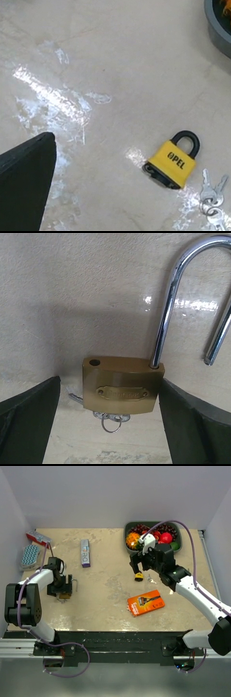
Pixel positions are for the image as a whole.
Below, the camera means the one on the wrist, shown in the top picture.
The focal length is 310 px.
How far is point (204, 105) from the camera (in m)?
0.39
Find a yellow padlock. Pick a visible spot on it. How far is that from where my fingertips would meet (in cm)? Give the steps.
Where the fingertips would meet: at (145, 138), depth ≈ 14.9 cm
Yellow padlock: at (173, 161), depth ≈ 33.8 cm
Ahead = object depth - fingertip depth = 33.8 - 14.9 = 18.9 cm
Right of the fingertips ≈ 2.8 cm
Down from the fingertips ≈ 4.8 cm
Distance = sqrt(ahead^2 + right^2 + down^2) = sqrt(18.9^2 + 2.8^2 + 4.8^2) = 19.7 cm
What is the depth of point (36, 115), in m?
0.37
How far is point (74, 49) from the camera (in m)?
0.40
